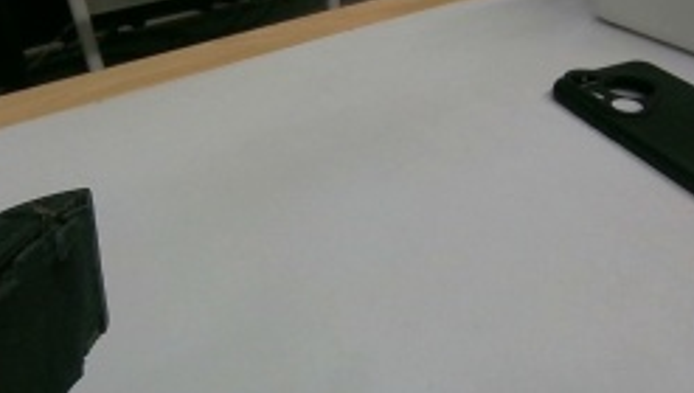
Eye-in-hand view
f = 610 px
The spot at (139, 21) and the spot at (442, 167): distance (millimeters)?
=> My estimate is 2002 millimeters.
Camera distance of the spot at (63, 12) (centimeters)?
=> I'd estimate 178.1 centimeters.
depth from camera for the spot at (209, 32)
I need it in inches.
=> Somewhere near 82.5 inches.
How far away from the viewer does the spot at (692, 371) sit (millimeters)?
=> Somewhere near 220 millimeters.
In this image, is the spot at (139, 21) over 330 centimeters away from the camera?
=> no
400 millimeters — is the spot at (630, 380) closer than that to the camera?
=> yes
